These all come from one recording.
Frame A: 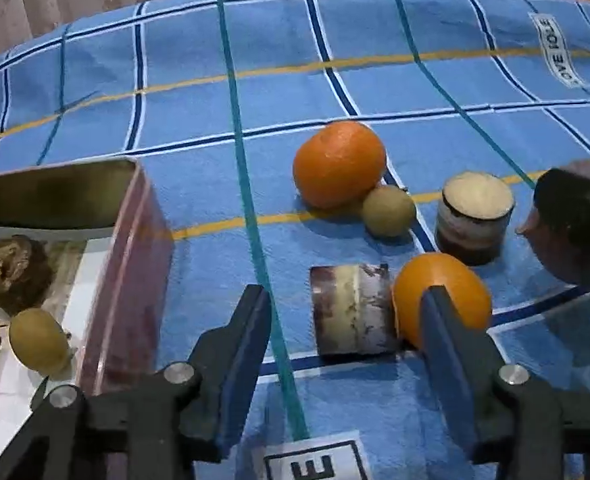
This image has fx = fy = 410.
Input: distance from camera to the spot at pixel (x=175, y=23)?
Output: approx. 0.302 meters
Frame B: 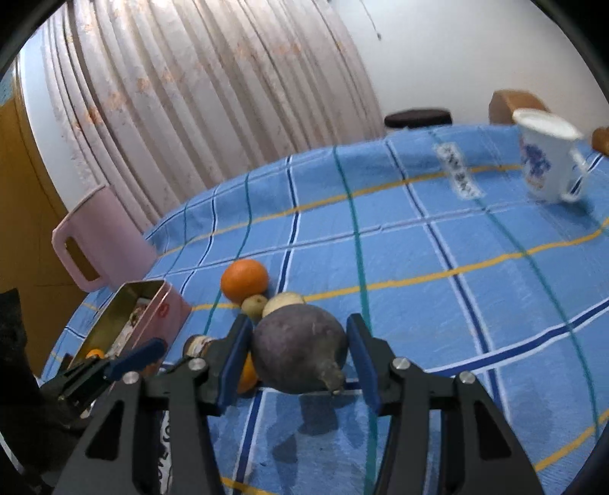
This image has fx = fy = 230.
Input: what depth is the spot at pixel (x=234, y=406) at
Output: approx. 0.139 meters
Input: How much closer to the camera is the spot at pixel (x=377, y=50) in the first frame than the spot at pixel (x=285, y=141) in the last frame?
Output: 0.967 meters
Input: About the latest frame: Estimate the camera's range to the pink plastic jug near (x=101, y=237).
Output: approx. 0.331 meters
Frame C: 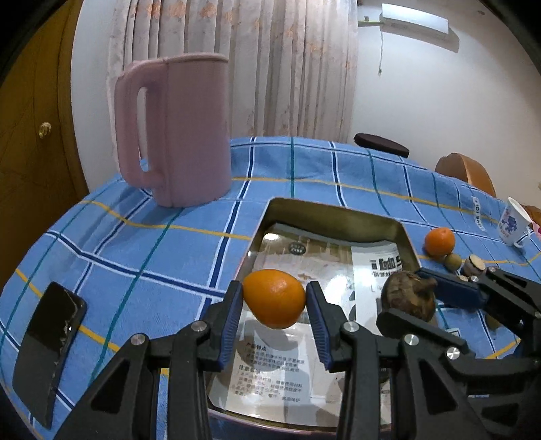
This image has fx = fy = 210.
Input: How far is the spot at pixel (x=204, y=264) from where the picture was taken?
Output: approx. 0.194 meters
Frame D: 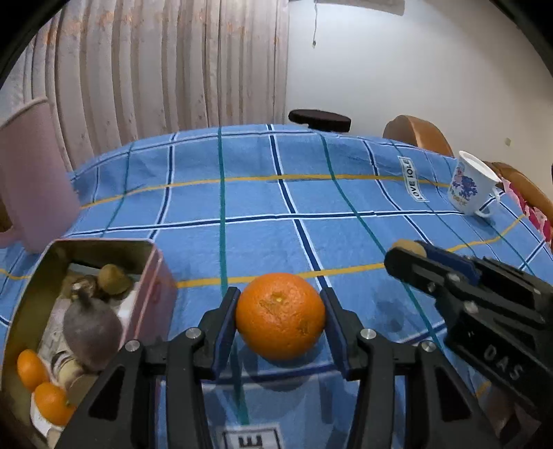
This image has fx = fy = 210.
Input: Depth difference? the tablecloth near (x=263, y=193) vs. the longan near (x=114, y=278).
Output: approx. 0.129 meters
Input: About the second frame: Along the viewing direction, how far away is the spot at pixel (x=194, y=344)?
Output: approx. 0.160 meters
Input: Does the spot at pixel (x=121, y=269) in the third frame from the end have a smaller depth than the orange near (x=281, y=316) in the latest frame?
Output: no
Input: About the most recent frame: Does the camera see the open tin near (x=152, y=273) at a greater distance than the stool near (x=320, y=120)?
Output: no
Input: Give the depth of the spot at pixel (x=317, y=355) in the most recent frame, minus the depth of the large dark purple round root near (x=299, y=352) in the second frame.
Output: 0.026 meters
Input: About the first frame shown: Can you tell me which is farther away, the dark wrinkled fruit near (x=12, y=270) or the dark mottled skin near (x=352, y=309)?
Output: the dark wrinkled fruit
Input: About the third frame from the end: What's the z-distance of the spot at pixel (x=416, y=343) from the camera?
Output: approx. 0.128 meters
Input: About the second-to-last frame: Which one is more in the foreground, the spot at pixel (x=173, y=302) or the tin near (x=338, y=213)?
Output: the spot at pixel (x=173, y=302)
